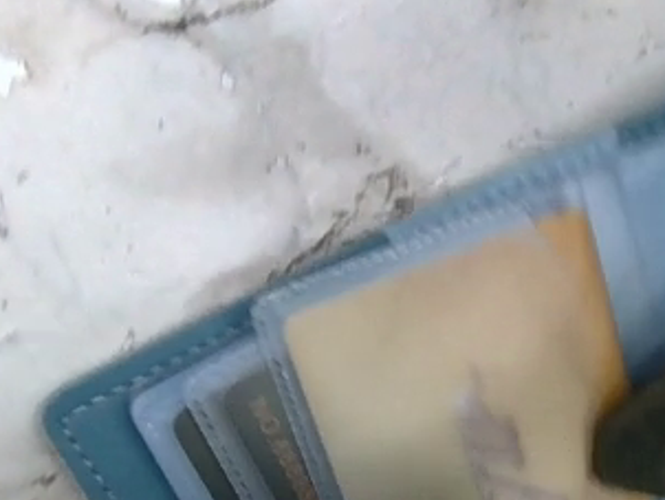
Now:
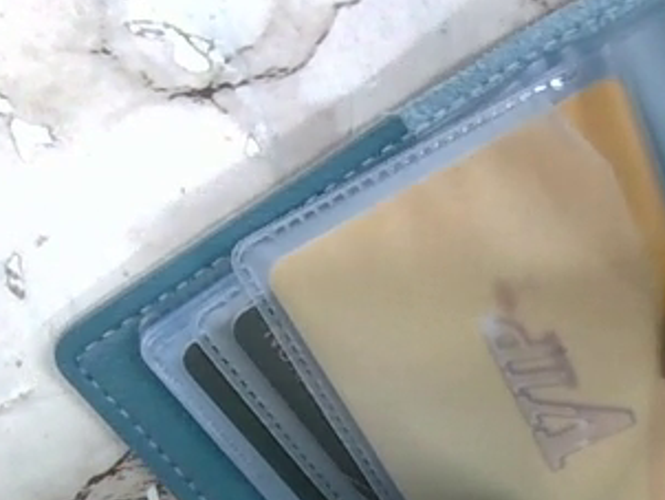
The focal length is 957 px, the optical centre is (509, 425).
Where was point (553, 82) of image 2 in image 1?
moved
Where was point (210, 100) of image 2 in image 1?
[184, 34]
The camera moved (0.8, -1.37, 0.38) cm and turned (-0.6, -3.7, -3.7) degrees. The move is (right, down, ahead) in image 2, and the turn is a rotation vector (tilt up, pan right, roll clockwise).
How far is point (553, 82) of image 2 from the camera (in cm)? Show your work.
Match in image 1: it moved, so can't triangulate
Estimated depth ≈ 12.8 cm
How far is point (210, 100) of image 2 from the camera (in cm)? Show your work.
Match in image 1: (184, 34)
Lens distortion: small
Corrected for the turn = (184, 34) rotated by (0.6, 3.7, 3.7) degrees = (276, 12)
Disparity in y = 12 - 100 = -88 px
Pixels from centre = 12 - 425 = -413 px
Depth = (focal length × move down - pixels from centre × move ahead) / disparity = (957 × (-1.37) - (-413) × 0.38) / (-88) = (-1311.09 - (-156.94)) / (-88) = -1154.15 / (-88) = 13.1 cm
